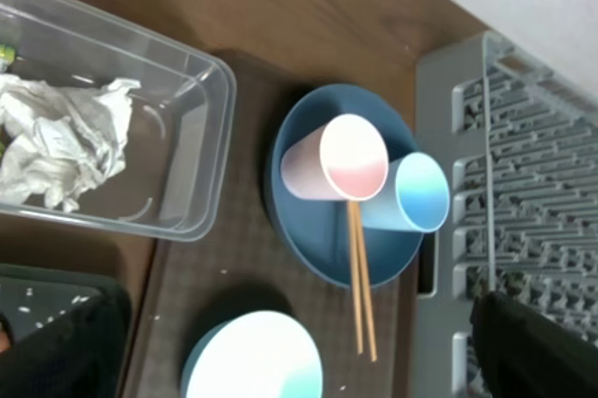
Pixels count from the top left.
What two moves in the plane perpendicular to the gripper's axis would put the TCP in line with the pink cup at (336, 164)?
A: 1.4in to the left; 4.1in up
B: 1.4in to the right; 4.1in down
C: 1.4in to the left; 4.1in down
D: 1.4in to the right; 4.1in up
B
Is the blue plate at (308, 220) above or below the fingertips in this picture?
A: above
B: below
A
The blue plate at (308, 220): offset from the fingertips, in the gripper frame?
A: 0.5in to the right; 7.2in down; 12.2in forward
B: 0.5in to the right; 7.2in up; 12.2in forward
A
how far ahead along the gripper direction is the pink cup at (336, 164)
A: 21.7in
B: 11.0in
B
